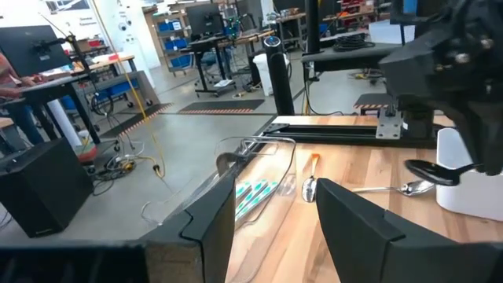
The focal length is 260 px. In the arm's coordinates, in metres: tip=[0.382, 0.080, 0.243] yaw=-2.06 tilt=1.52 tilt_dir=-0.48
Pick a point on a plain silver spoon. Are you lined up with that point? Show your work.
Plain silver spoon: at (377, 189)
Where the gripper would land if it went straight down: below the picture
Offset right in the picture ~ 0.175 m
Offset up in the picture ~ 0.297 m
Picture right, in the arm's axes = (cos(yaw), sin(yaw)) = (cos(-2.06), sin(-2.06)) = (-0.470, -0.883)
Picture up, in the arm's axes = (-sin(yaw), cos(yaw)) = (0.883, -0.470)
Move = offset right * picture right + offset up * picture up = 0.175 * (-0.470, -0.883) + 0.297 * (0.883, -0.470) = (0.180, -0.294) m
New position = tip + move = (0.382, 0.080) + (0.180, -0.294) = (0.562, -0.214) m
Length of the move = sqrt(0.180**2 + (-0.294)**2) = 0.345 m
Lined up (within 0.02 m)? 0.345 >= 0.02, so no
